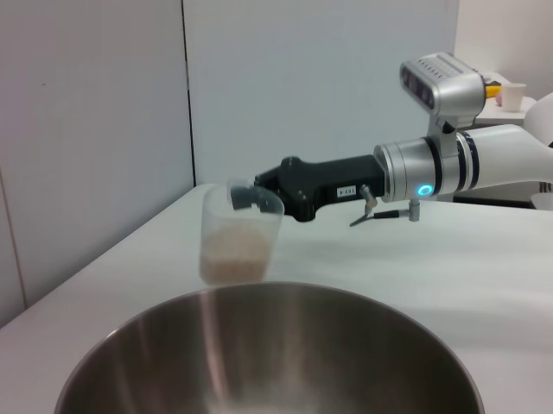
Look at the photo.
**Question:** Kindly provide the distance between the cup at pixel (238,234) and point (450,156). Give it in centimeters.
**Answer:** 19.5 centimeters.

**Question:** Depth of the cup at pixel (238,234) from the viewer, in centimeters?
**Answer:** 45.4 centimeters.

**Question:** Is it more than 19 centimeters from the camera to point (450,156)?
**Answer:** Yep.

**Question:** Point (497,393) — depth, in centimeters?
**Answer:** 40.5 centimeters.

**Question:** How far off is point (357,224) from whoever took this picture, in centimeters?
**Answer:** 72.2 centimeters.

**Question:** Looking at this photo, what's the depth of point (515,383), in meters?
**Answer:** 0.416 meters.

